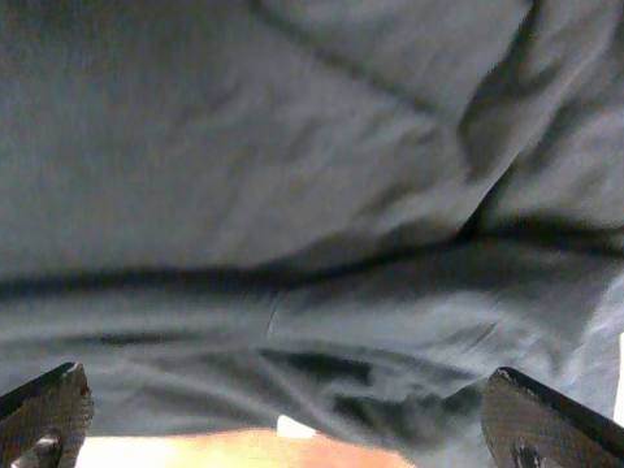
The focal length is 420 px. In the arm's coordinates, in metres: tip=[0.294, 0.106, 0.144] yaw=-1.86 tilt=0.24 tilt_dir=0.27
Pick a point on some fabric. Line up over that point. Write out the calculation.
Fabric: pixel (143, 154)
Going straight down, the gripper lands at: (322, 235)
Error right in the picture ≈ -0.105 m
Error up in the picture ≈ 0.046 m
Picture right, in the arm's axes = (cos(yaw), sin(yaw)) = (cos(-1.86), sin(-1.86)) = (-0.285, -0.958)
Picture up, in the arm's axes = (-sin(yaw), cos(yaw)) = (0.958, -0.285)
Move = error right × picture right + error up × picture up = -0.105 × (-0.285, -0.958) + 0.046 × (0.958, -0.285) = (0.074, 0.087) m
New position = tip + move = (0.294, 0.106) + (0.074, 0.087) = (0.368, 0.193) m
Length of the move = √(0.074² + 0.087²) = 0.114 m
Lined up already (within 0.02 m)? 0.114 ≥ 0.02, so no
